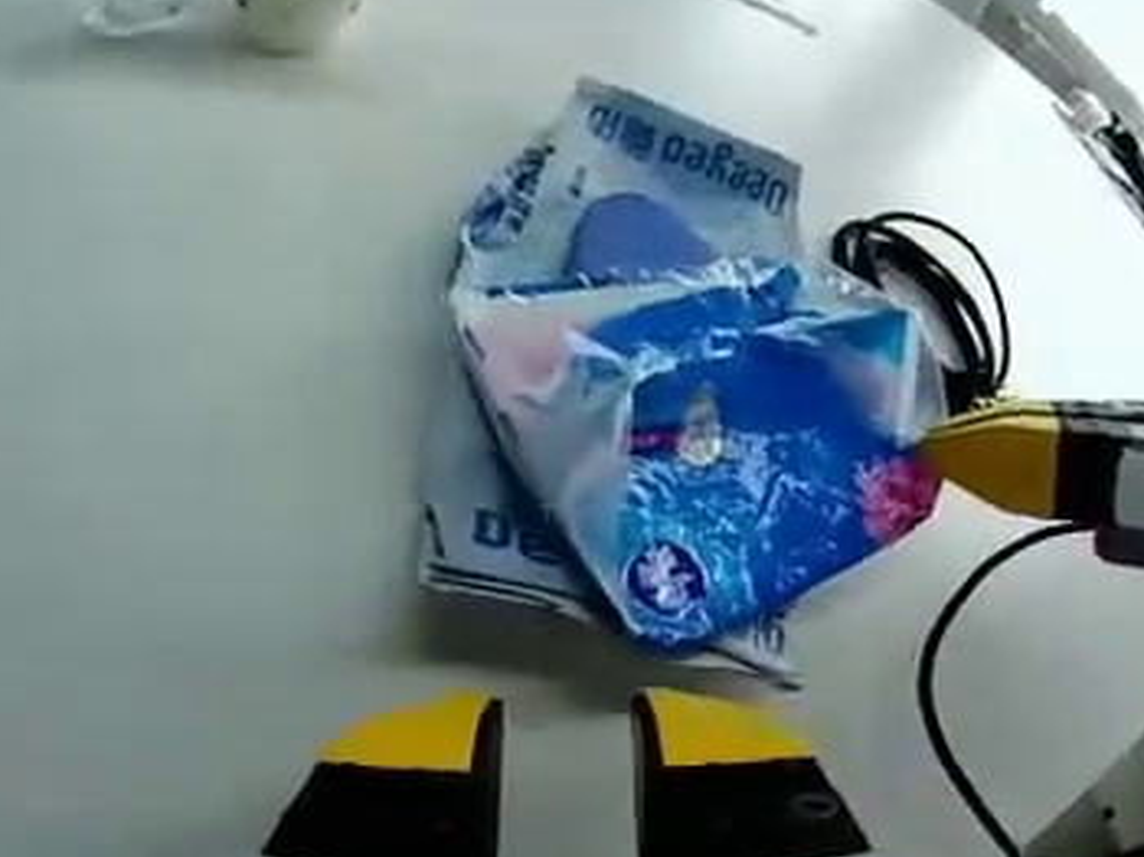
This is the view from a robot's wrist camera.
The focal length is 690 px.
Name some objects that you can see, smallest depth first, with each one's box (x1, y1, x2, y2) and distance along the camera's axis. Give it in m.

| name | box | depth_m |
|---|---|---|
| blue plastic package | [451, 85, 941, 648] | 0.176 |
| black coiled cable | [830, 209, 1013, 415] | 0.313 |

